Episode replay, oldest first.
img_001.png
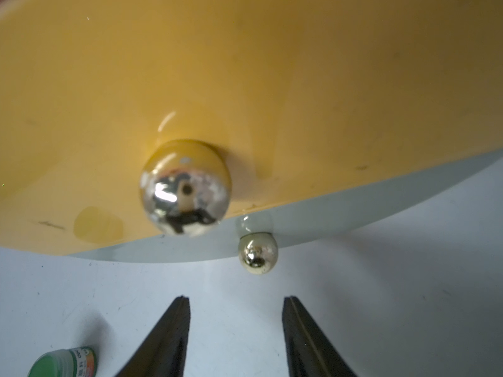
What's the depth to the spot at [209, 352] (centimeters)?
~15.8 cm

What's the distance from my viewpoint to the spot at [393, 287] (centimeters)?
~15.1 cm

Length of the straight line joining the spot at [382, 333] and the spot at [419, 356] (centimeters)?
~1.9 cm

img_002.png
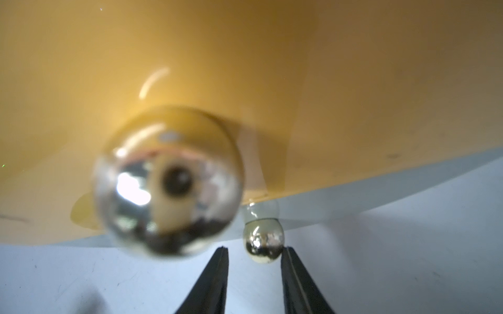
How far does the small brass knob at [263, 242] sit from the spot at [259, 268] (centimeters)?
~6.9 cm

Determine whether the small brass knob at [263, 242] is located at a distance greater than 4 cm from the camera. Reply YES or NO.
YES

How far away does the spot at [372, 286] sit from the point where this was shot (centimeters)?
~12.0 cm

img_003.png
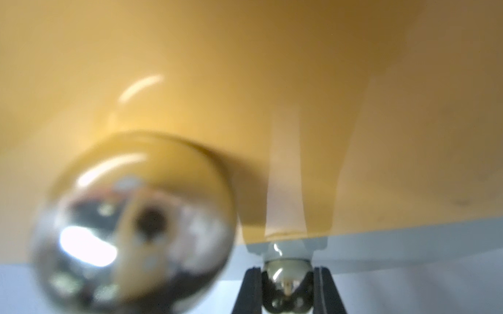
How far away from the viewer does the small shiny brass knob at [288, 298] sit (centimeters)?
~8.9 cm

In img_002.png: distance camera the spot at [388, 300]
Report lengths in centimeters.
~11.5 cm

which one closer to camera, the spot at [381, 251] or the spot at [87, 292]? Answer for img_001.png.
the spot at [381, 251]

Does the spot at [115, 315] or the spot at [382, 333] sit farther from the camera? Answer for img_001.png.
the spot at [115, 315]

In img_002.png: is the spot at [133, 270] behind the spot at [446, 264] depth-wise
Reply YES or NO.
YES

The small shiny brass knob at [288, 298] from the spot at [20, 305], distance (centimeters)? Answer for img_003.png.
~23.0 cm

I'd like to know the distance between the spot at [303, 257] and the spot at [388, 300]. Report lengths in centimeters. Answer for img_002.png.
~5.6 cm

